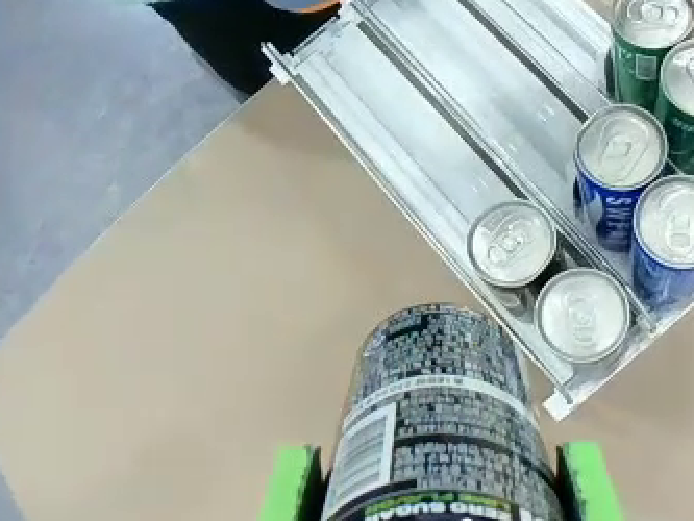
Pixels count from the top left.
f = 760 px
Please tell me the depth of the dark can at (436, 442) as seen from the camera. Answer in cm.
12.5 centimeters

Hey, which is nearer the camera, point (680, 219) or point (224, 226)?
point (680, 219)

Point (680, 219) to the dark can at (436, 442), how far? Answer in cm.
29.2 centimeters

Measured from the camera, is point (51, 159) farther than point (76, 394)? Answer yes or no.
yes

